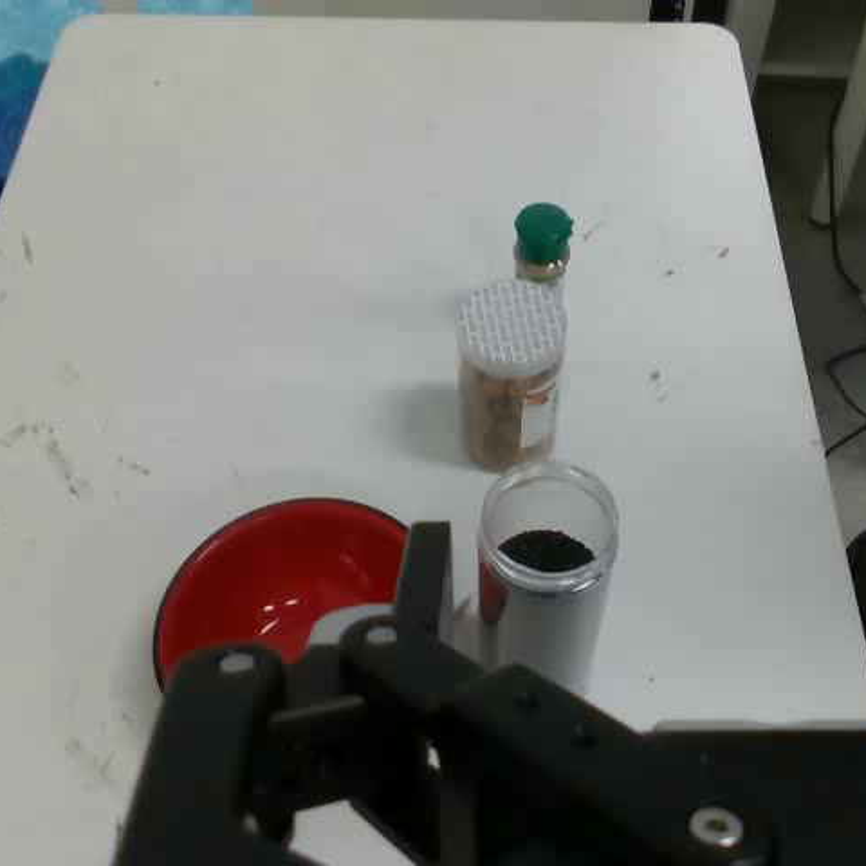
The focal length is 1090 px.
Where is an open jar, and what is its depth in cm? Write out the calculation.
Position in the image: (545, 583)
Opposite edges: (478, 559), (607, 587)
Size in pixels = √((607 − 478)² + (587 − 559)²) = 132 px
Real size ≈ 6.0 cm
Depth = focal length × real size / size in pixels = 1090 × 6.0 / 132 = 49.5 cm
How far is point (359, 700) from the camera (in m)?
0.13
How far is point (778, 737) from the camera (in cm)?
11.8
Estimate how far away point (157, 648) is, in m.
0.58
